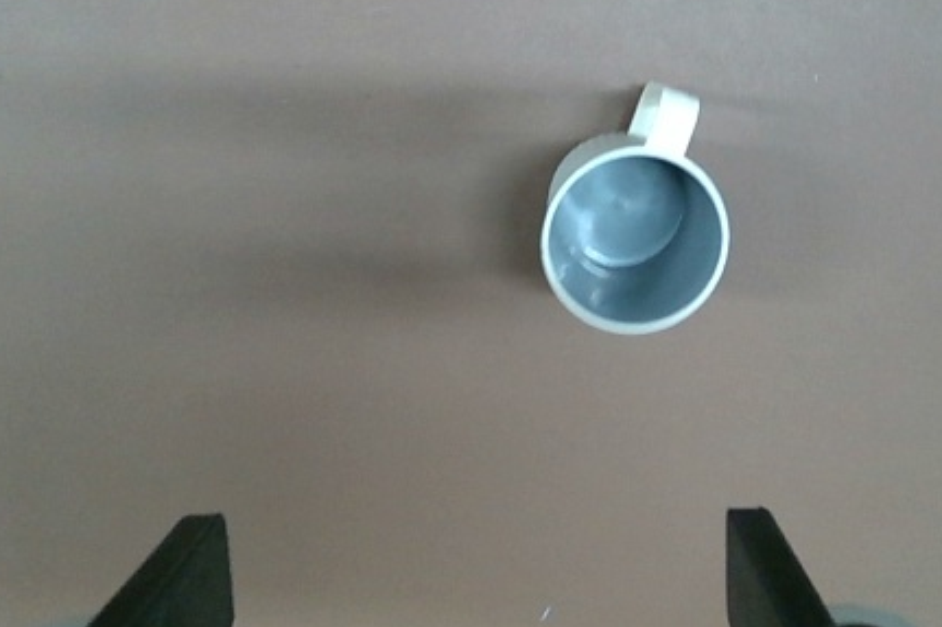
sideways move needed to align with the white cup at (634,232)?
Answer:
Right by 66 millimeters
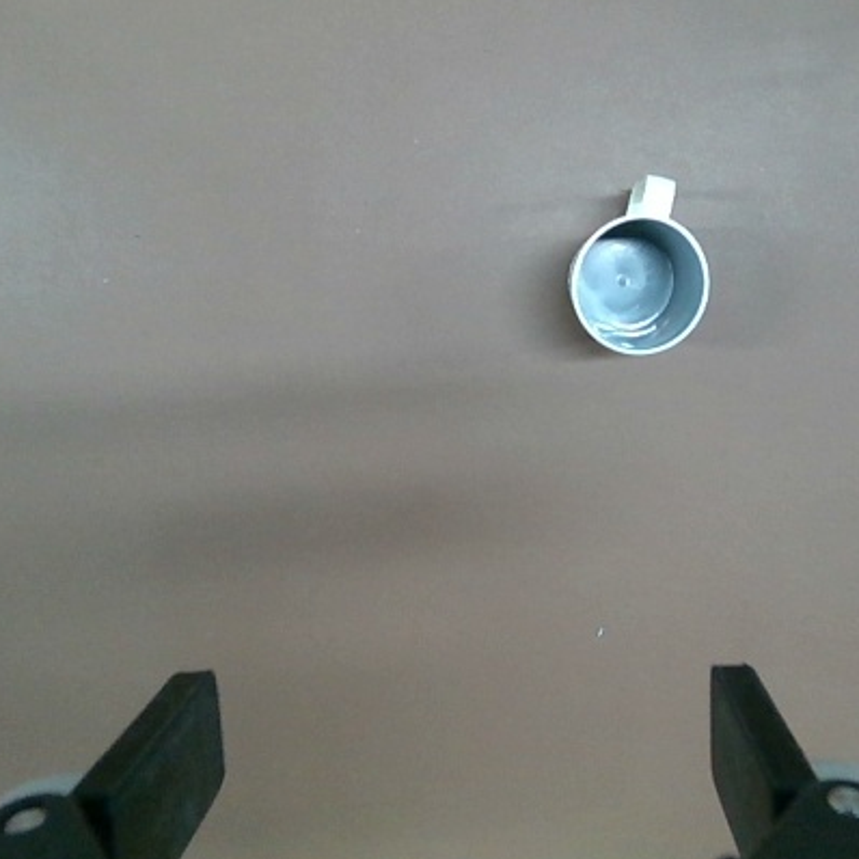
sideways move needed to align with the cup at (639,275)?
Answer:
Right by 95 millimeters
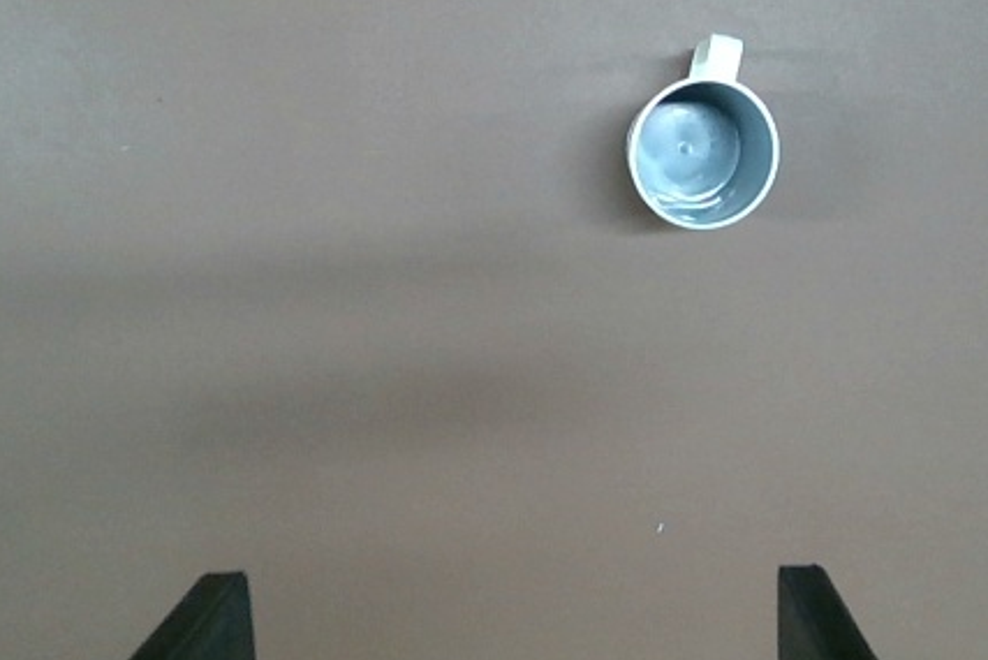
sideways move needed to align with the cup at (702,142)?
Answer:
Right by 95 millimeters
